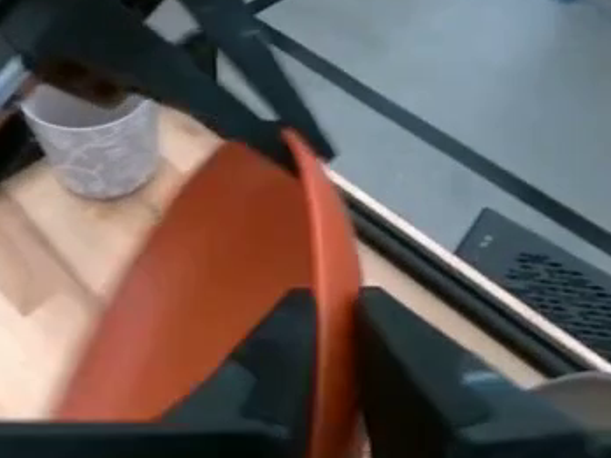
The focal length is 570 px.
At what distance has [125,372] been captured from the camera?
0.701ft

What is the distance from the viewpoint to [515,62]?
1.821 meters

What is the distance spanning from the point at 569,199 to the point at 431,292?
4.100ft

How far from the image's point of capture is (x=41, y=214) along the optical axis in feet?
1.450

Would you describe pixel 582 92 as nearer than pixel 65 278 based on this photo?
No

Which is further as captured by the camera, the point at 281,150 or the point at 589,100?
the point at 589,100

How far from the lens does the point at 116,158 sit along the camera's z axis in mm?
414

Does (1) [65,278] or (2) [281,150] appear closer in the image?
(2) [281,150]

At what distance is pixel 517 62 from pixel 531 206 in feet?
1.917

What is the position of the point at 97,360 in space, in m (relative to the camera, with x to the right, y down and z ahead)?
(-0.083, 0.052, 0.222)

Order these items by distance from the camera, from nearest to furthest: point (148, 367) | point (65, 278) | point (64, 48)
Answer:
point (64, 48)
point (148, 367)
point (65, 278)

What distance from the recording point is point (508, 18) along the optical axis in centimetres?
195.6

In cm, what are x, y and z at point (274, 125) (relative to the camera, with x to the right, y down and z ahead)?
(-0.8, -2.7, 14.4)

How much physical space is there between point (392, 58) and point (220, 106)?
1.747 metres

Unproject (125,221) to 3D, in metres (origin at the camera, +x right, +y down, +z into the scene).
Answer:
(-0.144, -0.006, 0.445)

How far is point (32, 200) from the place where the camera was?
0.449m

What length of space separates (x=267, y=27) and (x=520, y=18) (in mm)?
878

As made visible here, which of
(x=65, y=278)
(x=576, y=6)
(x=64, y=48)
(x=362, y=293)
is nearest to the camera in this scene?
(x=362, y=293)

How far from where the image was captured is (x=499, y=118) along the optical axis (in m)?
1.668

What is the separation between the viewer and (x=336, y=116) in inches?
63.79

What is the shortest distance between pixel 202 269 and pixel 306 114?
3.46 inches

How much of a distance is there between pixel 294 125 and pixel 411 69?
5.650ft

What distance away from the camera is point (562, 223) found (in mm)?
1468
